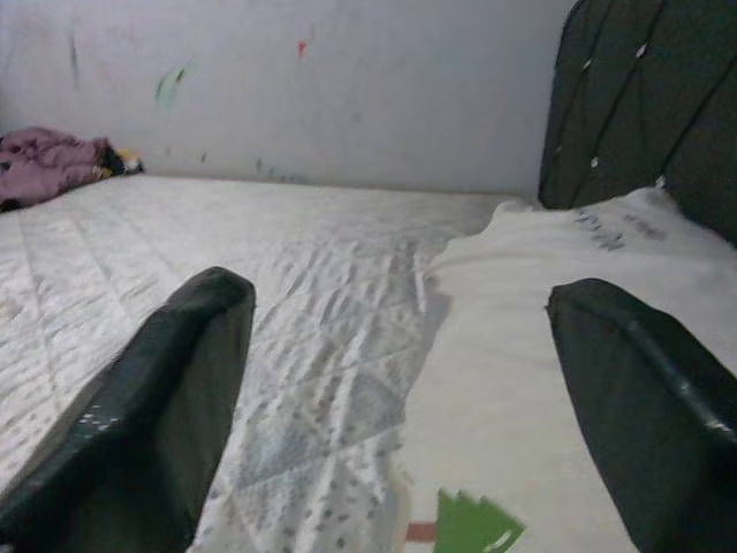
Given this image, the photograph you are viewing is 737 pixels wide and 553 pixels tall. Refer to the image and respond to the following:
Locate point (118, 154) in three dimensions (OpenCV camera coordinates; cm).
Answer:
(-77.7, -36.1, 145.5)

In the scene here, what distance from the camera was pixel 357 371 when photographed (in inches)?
20.28

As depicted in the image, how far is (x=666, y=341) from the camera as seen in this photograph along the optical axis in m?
0.071

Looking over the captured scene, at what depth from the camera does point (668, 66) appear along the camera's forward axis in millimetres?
631

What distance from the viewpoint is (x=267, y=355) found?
53.6 cm

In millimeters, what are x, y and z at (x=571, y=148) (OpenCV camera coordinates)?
(447, -270, 1026)

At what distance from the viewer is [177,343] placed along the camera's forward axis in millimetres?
67

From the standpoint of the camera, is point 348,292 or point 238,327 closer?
point 238,327

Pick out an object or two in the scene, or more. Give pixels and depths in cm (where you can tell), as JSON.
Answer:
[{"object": "pillow", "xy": [489, 357], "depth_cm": 30.5}, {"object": "pale wall", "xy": [323, 82]}]

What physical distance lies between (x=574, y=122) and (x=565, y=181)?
0.414ft

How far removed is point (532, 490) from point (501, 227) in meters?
0.337

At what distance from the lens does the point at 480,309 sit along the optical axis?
1.203ft

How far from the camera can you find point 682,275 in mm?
326

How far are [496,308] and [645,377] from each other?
0.947ft

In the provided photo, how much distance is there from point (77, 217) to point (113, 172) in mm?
465

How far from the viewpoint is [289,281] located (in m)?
0.738

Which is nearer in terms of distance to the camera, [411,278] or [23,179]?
[411,278]

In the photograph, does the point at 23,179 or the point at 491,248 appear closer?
the point at 491,248
